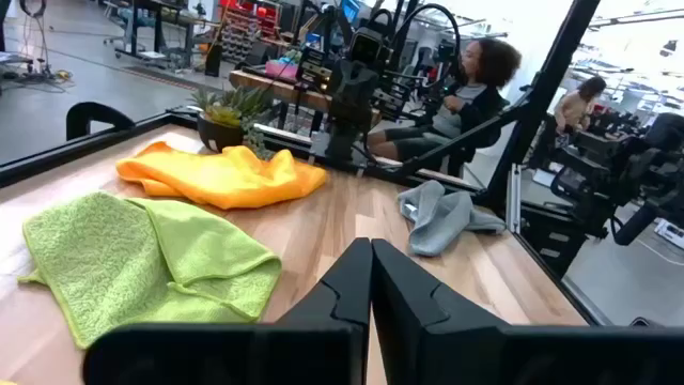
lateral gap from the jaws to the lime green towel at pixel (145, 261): Left 19.1 cm.
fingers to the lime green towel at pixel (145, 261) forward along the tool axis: 17.6 cm.
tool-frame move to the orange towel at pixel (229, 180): Left 17.8 cm / down 9.5 cm / forward 38.1 cm.
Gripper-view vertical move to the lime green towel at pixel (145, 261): Down.
